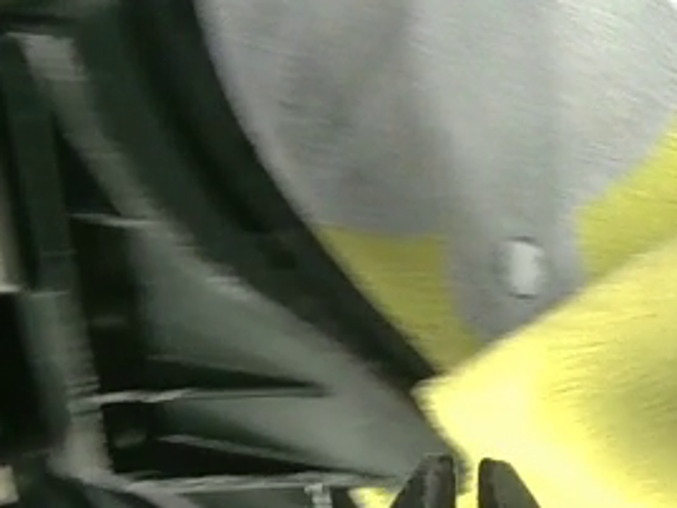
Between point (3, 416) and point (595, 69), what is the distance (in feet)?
0.470

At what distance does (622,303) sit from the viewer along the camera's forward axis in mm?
163

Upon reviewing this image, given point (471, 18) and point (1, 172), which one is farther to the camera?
point (471, 18)

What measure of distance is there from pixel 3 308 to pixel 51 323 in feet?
0.049

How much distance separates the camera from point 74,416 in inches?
8.28

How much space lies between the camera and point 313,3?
0.899 ft

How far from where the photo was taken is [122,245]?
203 millimetres

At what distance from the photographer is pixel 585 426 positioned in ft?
0.543

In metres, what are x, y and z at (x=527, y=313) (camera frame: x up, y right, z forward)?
(-0.014, 0.046, 0.234)

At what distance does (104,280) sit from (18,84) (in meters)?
0.041

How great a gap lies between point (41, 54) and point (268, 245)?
0.181 feet

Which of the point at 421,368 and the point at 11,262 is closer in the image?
the point at 11,262

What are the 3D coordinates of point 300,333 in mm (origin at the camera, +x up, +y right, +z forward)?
(-16, -7, 202)

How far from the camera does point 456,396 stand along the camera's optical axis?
195 mm

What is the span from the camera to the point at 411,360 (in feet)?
0.698

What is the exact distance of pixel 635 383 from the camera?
158 mm

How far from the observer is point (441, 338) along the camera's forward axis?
0.827 feet

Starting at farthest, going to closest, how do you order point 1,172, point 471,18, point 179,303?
1. point 471,18
2. point 179,303
3. point 1,172

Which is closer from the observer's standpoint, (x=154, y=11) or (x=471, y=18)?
(x=154, y=11)

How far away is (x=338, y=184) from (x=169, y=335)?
0.083m

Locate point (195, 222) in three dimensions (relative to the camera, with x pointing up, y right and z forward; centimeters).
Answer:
(0.6, -2.7, 19.5)

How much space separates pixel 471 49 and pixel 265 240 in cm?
7.1

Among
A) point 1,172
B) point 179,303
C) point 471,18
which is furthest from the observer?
point 471,18
